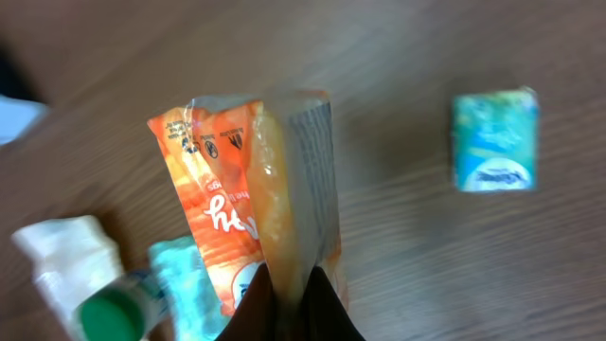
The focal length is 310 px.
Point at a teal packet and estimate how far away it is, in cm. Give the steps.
Location: (495, 116)
Opposite edges: (494, 93), (498, 190)
Span in pixels = √((498 - 494)² + (190 - 93)²) = 97 px
Real span ≈ 7.3 cm
Depth = focal length · real span / span in pixels = 310 · 7.3 / 97 = 23.3 cm
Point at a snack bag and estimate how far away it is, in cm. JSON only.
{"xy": [247, 145], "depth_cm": 6.7}
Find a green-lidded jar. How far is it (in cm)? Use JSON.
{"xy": [120, 313], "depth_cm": 28.6}
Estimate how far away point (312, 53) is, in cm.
26.9
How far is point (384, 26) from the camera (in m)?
0.251
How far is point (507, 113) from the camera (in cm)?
21.9
